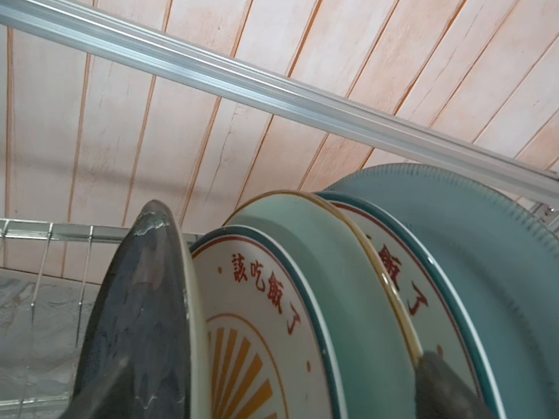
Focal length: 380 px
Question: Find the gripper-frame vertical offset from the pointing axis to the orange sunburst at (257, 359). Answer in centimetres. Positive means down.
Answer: 5.5

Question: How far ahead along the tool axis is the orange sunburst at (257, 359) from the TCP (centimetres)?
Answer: 4.5

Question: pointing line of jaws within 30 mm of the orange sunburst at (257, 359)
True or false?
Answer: False

